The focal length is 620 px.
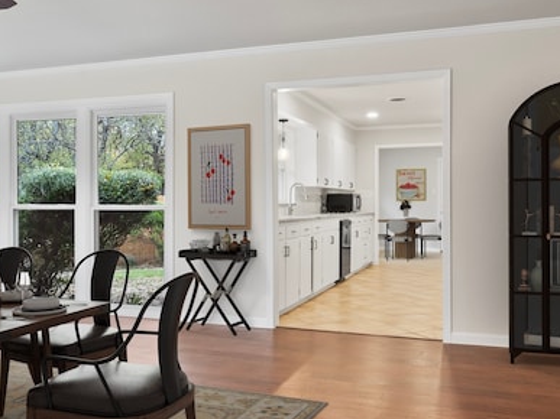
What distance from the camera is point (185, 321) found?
570cm

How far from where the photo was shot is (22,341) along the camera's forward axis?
127 inches

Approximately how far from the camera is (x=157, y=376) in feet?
8.37

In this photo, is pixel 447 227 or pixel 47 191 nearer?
pixel 447 227

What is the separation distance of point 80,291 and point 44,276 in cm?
58

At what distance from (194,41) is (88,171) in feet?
6.22

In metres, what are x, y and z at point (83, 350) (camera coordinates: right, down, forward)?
(-1.03, 0.74, 3.22)

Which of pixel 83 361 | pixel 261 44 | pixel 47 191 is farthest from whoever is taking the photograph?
pixel 47 191

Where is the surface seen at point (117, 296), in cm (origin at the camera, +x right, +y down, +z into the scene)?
(-168, 91, 635)

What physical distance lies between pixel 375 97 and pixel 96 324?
590cm

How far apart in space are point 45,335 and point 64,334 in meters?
0.63

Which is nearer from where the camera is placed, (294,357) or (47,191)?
(294,357)

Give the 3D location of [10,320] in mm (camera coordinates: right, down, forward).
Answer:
(-1166, 479, 2646)

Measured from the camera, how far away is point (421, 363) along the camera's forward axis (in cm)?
449

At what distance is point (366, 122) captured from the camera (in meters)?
11.0

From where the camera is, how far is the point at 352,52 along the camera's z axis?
17.5ft

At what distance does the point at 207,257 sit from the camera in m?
5.53

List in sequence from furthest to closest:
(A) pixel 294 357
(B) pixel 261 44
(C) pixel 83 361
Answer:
(B) pixel 261 44
(A) pixel 294 357
(C) pixel 83 361

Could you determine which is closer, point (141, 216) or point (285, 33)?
point (285, 33)

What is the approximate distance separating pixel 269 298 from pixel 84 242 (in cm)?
209

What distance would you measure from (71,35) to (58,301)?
2.99m

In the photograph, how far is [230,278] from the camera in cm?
581

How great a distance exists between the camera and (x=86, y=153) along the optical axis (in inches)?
249
